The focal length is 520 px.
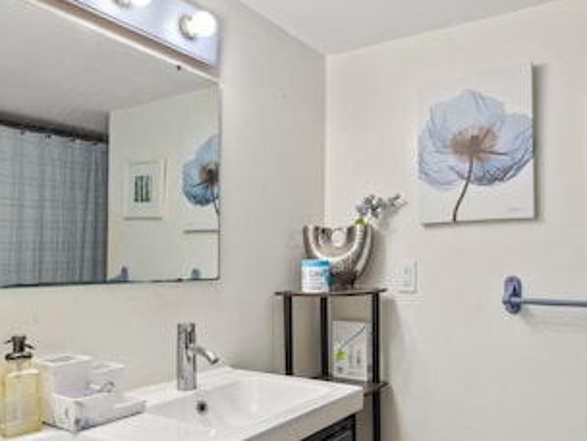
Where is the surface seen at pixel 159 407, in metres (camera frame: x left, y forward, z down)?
(0.35, 1.38, 0.49)

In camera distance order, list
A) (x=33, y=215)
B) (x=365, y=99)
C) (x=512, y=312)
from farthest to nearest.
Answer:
(x=365, y=99) → (x=512, y=312) → (x=33, y=215)

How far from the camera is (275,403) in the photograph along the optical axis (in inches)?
62.4

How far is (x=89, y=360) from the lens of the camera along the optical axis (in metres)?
1.27

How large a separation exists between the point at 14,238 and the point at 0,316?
0.18 metres

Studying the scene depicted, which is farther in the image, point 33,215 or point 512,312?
point 512,312

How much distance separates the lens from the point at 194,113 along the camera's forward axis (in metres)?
1.76

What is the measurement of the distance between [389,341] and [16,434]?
1.34 m

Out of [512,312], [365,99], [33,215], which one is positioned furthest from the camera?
[365,99]

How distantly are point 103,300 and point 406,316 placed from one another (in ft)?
3.70

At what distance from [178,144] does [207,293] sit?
0.48 meters

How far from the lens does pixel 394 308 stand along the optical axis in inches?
81.2

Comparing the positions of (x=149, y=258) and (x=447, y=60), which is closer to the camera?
(x=149, y=258)

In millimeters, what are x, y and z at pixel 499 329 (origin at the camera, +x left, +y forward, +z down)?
(-749, 1800, 397)

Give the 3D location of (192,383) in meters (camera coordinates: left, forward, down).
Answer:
(0.29, 1.52, 0.48)

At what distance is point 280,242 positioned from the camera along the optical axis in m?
2.05

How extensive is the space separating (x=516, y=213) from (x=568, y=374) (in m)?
0.58

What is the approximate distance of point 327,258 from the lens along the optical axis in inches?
80.7

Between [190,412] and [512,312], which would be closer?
[190,412]

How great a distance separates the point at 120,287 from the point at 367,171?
112 centimetres

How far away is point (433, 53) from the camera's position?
6.78ft

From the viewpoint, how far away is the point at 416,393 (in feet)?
6.49

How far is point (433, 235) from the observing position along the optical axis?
6.51 feet
